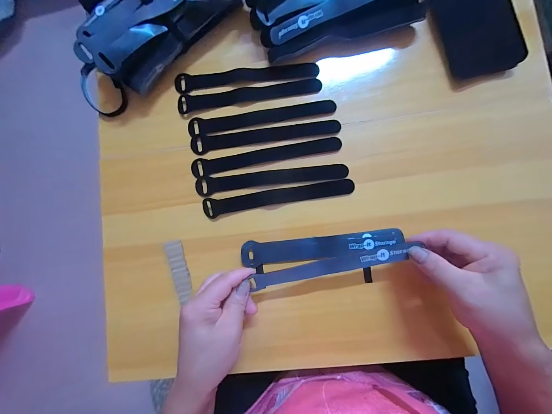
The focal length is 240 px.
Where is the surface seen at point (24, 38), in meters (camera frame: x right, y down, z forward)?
(-1.002, -0.672, 0.940)

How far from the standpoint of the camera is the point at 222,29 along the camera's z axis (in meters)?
0.345

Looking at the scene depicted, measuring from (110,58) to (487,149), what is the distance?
2.076ft

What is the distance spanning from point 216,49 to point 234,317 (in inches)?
14.05

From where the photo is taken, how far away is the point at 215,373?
0.214m

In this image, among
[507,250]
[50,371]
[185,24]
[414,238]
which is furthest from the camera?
[50,371]

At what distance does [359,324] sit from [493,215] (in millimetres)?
374

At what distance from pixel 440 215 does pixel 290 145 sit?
46.5cm

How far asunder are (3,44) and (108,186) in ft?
3.767

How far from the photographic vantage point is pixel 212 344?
216mm

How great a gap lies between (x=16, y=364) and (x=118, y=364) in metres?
1.128

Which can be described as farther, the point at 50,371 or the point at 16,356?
the point at 50,371

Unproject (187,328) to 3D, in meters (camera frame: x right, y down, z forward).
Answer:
(-0.082, 0.112, 0.217)

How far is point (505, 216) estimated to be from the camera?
45.1cm

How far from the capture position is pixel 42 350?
102.0cm

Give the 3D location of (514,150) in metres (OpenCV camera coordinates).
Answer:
(0.415, -0.099, 0.411)

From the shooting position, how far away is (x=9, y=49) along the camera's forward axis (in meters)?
0.922

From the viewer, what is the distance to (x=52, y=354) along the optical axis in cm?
105.8

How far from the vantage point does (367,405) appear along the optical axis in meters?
0.214

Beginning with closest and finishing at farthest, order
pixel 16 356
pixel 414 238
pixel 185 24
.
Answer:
1. pixel 414 238
2. pixel 185 24
3. pixel 16 356

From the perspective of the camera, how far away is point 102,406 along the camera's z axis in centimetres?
116.5

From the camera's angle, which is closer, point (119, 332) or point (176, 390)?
point (176, 390)

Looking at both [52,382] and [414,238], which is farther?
[52,382]
